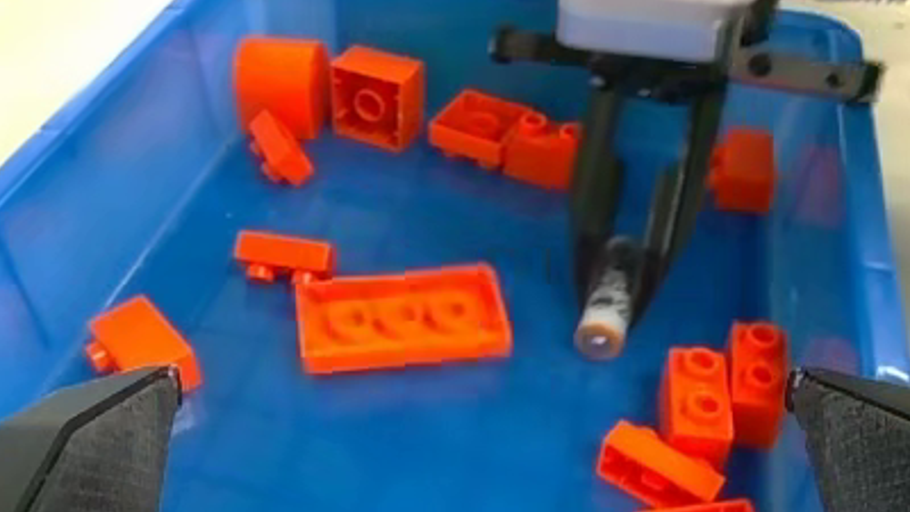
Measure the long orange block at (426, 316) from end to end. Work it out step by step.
Physical size ~ 6.2 cm
Endpoints: (298, 329), (504, 309)
Size in pixels = sqrt((504 - 298)**2 + (329 - 309)**2) = 207 px
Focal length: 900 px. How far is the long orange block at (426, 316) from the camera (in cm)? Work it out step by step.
Depth = focal length * physical size / size in pixels = 900 * 6.2 / 207 = 27.0 cm
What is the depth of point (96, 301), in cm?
28.5
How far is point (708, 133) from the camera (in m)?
0.260
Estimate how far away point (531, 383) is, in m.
0.262
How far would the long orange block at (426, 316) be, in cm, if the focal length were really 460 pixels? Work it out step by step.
Depth = focal length * physical size / size in pixels = 460 * 6.2 / 207 = 13.8 cm
